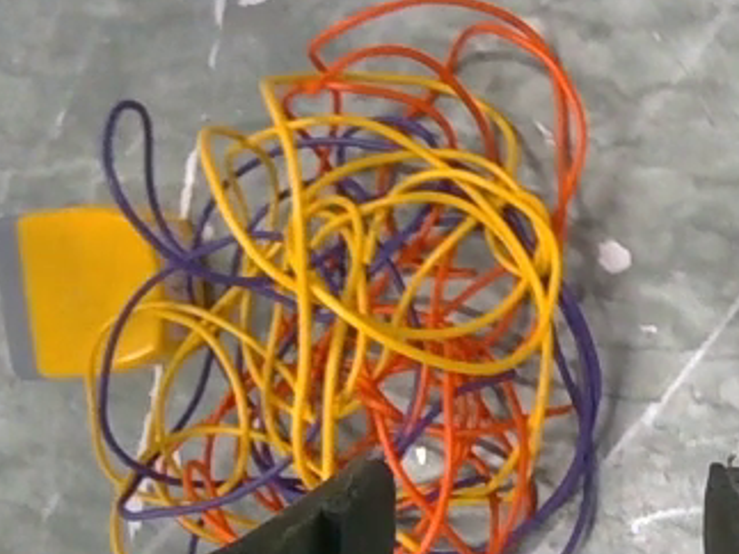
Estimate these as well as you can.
- Depth estimate for point [44, 216], please. Tell me briefly.
- The z-distance from the camera to point [44, 216] is 27.3 cm.
- Is point [687, 401] set back farther from the camera than point [387, 124]?
- no
- closer one? point [170, 129] / point [509, 282]
Tell me briefly.
- Comparing how far point [170, 129] and point [509, 282] are from the camera, the nearer is point [509, 282].
